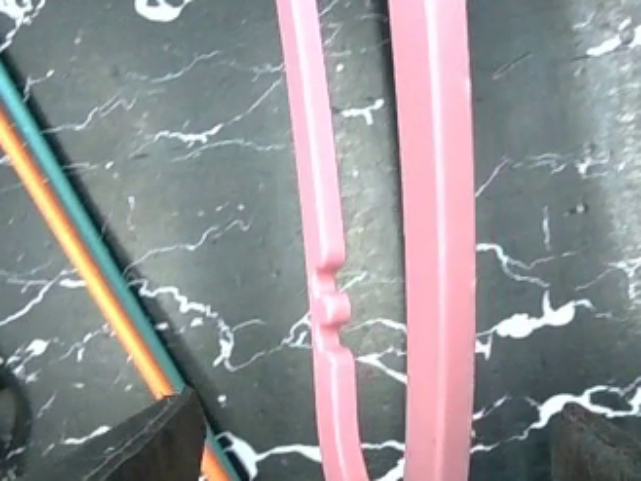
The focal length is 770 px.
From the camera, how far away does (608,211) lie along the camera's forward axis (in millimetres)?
276

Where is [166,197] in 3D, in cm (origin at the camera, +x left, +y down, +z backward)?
(6.1, -1.6, -31.6)

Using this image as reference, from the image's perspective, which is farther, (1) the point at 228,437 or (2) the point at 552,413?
(1) the point at 228,437

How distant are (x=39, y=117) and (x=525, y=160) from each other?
19.9cm

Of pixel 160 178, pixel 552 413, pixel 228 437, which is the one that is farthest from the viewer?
pixel 160 178

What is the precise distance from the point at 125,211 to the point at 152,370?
70mm

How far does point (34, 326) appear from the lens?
32.2 centimetres

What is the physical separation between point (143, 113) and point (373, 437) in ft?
0.52

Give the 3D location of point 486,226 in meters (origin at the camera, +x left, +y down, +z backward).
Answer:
(-0.062, -0.005, -0.285)

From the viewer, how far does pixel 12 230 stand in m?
0.33

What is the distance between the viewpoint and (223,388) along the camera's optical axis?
0.30 m

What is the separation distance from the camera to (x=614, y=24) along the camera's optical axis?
284 millimetres

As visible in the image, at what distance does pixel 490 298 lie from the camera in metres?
0.28

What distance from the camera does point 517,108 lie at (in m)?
0.29

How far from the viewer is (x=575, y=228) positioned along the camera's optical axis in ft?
0.91

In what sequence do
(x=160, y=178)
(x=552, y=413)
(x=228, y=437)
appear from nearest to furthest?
1. (x=552, y=413)
2. (x=228, y=437)
3. (x=160, y=178)

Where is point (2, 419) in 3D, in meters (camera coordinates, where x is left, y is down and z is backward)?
(0.131, 0.074, -0.320)

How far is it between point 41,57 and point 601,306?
0.25 m

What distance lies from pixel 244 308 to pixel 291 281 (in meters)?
0.02

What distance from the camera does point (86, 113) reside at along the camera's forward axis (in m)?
0.33

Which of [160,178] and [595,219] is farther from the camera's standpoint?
[160,178]

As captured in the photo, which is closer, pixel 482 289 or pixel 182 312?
pixel 482 289

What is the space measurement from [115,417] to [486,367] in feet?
0.49
